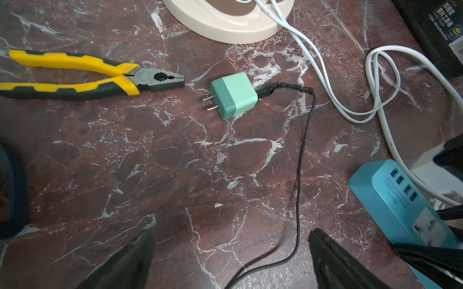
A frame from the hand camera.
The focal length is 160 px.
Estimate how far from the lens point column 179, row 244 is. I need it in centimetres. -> 16.2 centimetres
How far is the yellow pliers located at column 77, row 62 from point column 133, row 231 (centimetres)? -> 18.0 centimetres
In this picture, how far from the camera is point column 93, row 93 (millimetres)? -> 172 millimetres
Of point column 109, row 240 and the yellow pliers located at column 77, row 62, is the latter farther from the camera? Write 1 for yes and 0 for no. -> 1
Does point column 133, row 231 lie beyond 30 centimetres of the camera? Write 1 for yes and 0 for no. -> 0
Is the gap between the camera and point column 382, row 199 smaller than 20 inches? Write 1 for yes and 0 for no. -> 1
